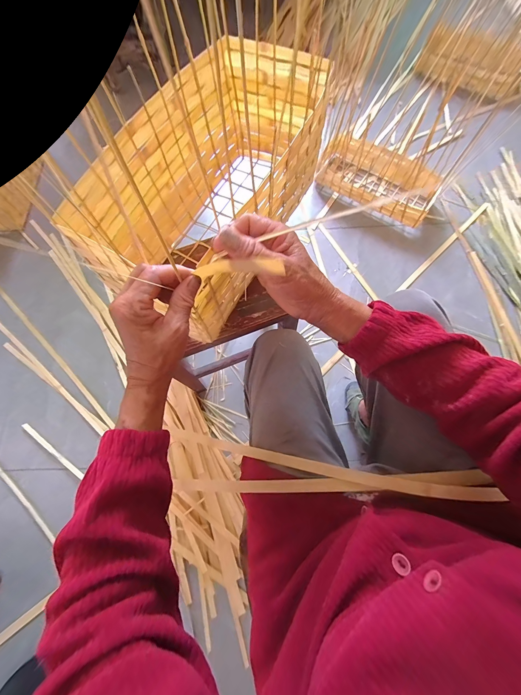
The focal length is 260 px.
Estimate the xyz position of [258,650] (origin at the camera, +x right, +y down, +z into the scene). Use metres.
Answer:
(-0.002, 0.354, 0.300)

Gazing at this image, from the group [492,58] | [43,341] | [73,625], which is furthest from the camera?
[492,58]

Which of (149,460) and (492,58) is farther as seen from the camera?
(492,58)

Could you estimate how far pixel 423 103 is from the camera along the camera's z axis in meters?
1.080

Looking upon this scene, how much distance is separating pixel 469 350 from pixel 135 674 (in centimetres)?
36.1

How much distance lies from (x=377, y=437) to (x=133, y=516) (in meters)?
0.308

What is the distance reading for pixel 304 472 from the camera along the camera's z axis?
0.333 meters

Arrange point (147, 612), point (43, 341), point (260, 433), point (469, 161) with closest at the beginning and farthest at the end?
point (147, 612) < point (260, 433) < point (43, 341) < point (469, 161)

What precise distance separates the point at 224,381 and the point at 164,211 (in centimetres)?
49.0

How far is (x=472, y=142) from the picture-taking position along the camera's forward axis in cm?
95.8

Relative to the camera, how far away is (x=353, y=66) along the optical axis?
127.6cm

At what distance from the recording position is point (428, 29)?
1066 millimetres

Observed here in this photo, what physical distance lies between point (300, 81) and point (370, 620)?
65.9cm

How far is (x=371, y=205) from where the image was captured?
936 mm

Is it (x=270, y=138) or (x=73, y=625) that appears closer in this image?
(x=73, y=625)

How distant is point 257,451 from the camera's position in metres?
0.360

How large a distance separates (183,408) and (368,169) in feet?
3.653

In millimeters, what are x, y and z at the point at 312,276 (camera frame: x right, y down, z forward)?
(51, -70, 252)

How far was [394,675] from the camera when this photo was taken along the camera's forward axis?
0.154m

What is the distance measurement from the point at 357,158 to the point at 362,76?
0.521 m

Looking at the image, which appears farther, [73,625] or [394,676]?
[73,625]

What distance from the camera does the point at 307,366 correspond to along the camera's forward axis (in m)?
0.407

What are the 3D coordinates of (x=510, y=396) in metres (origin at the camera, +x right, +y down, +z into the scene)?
(0.217, 0.043, 0.223)
